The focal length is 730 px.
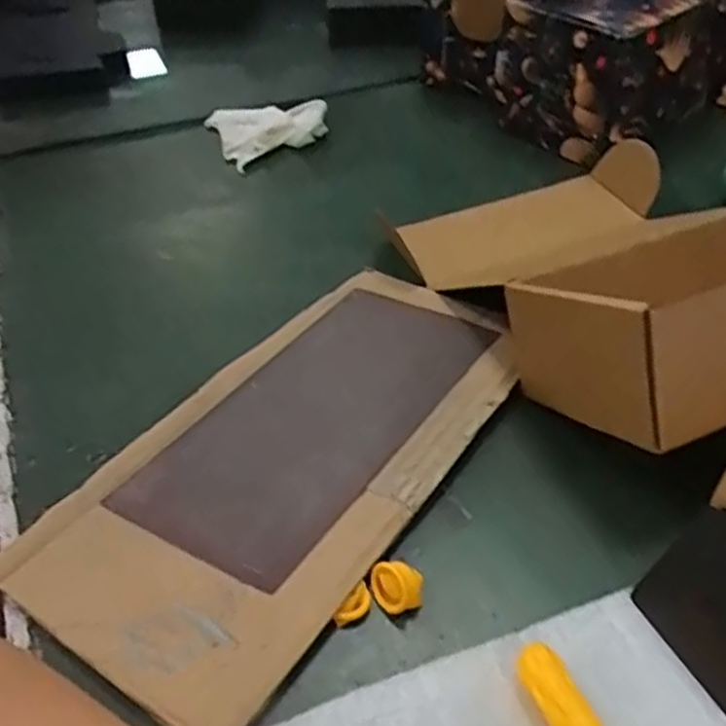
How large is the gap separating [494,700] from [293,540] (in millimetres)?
104

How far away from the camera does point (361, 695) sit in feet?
0.865

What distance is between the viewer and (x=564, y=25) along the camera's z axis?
0.510 m

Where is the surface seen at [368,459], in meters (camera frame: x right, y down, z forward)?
(0.003, 0.046, 0.348)

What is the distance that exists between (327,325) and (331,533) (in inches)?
5.65

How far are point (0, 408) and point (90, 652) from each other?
0.160 meters

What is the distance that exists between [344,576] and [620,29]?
40.1 cm

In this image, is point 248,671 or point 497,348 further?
point 497,348

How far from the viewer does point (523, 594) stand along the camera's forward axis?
0.302m

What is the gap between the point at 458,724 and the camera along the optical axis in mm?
259

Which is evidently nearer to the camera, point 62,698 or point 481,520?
point 62,698

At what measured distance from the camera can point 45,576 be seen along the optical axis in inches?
12.06

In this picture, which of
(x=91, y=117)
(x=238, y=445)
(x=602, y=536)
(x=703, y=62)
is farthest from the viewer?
(x=91, y=117)

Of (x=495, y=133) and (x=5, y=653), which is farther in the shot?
(x=495, y=133)

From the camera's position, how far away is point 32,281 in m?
0.453

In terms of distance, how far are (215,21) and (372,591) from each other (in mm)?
656

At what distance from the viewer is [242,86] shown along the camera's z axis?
0.872 metres

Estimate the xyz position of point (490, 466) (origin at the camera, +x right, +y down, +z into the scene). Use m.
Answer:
(0.061, 0.050, 0.351)

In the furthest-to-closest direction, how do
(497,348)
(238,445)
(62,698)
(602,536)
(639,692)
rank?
(497,348) > (238,445) > (602,536) > (639,692) > (62,698)

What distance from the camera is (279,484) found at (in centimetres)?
33.9

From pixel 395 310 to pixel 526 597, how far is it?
18.9 centimetres

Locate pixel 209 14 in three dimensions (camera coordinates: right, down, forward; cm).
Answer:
(-15.5, -35.4, 74.0)

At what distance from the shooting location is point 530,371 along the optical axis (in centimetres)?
38.4
